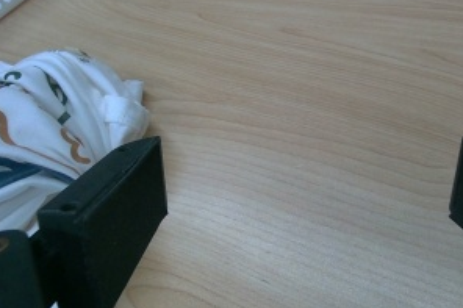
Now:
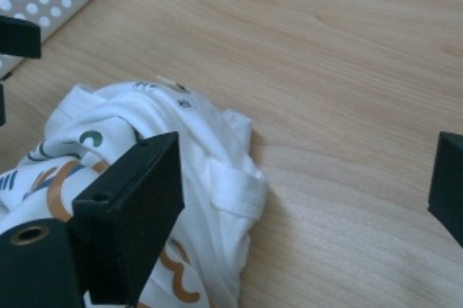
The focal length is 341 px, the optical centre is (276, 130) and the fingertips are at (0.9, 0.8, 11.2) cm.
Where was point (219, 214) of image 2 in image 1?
[109, 125]
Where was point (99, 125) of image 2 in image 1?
[20, 71]
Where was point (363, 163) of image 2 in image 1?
[221, 103]
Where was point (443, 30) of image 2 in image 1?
[282, 18]
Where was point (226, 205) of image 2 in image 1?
[113, 118]
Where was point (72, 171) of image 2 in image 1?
out of view
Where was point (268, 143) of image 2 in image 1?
[156, 99]
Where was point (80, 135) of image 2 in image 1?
[5, 74]
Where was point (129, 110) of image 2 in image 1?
[43, 62]
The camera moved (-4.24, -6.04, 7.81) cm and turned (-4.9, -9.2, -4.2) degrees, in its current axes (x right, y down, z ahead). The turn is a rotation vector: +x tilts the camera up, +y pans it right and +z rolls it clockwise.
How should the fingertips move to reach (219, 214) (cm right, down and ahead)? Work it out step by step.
Same point in image 1: (109, 125)
Lens distortion: small
With the camera's turn undone = (109, 125) rotated by (4.9, 9.2, 4.2) degrees = (173, 87)
Parallax in y = 87 − 214 = -127 px
Pixels from centre = 87 − 130 = -43 px
Depth = (focal length × move down − pixels from centre × move ahead) ÷ parallax = (341 × (-6.04) − (-43) × 7.81) ÷ (-127) = (-2059.64 − (-335.83)) ÷ (-127) = -1723.81 ÷ (-127) = 13.6 cm
Right of the camera = (x − centre x) × depth ÷ focal length = (219 − 276) × 13.6 ÷ 341 = -2.3 cm
Down from the camera = (y − centre y) × depth ÷ focal length = (214 − 130) × 13.6 ÷ 341 = 3.4 cm
From the fingertips = (right, down, depth) − fingertips = (-2.3, 3.4, 13.6) − (0.9, 0.8, 11.2) = (-3.2, 2.6, 2.4) cm
If I closed now, would that point be between the fingertips? no
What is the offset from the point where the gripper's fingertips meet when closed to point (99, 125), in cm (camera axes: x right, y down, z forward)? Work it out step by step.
Same point in image 1: (20, 71)
Lens distortion: small
With the camera's turn undone = (20, 71) rotated by (4.9, 9.2, 4.2) degrees = (98, 32)
Parallax in y = 32 − 125 = -93 px
Pixels from centre = 32 − 130 = -98 px
Depth = (focal length × move down − pixels from centre × move ahead) ÷ parallax = (341 × (-6.04) − (-98) × 7.81) ÷ (-93) = (-2059.64 − (-765.38)) ÷ (-93) = -1294.26 ÷ (-93) = 13.9 cm
Right of the camera = (x − centre x) × depth ÷ focal length = (99 − 276) × 13.9 ÷ 341 = -7.2 cm
Down from the camera = (y − centre y) × depth ÷ focal length = (125 − 130) × 13.9 ÷ 341 = -0.2 cm
From the fingertips = (right, down, depth) − fingertips = (-7.2, -0.2, 13.9) − (0.9, 0.8, 11.2) = (-8.1, -1.0, 2.7) cm
If I closed now, would that point be between the fingertips? no
